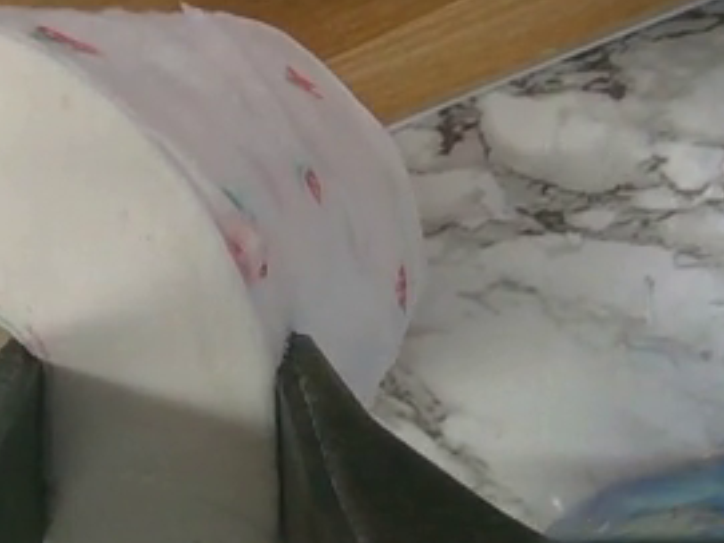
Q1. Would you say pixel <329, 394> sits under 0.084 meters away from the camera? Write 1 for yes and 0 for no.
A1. 0

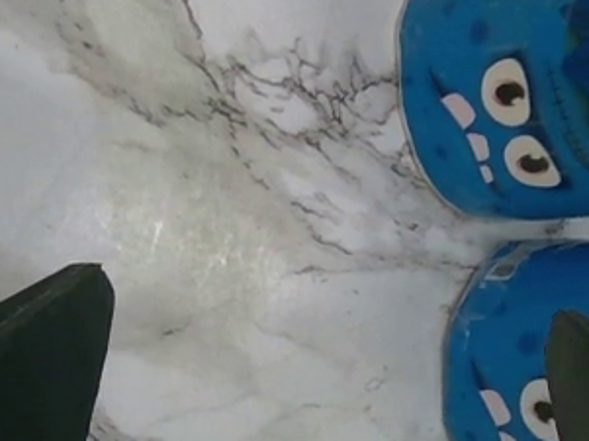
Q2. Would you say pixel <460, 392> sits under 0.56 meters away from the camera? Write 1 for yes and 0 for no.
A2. 1

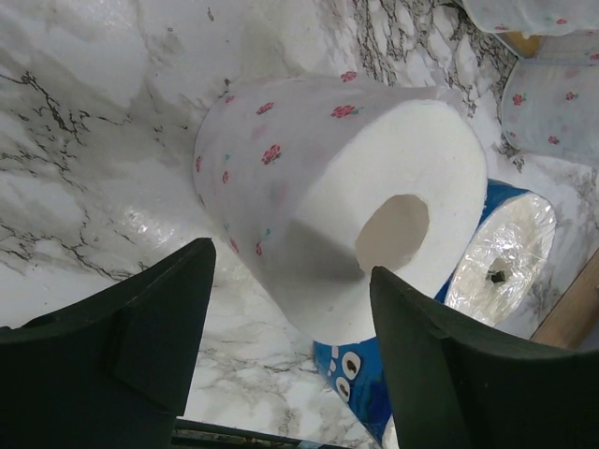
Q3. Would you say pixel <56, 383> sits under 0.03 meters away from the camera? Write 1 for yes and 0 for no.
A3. 0

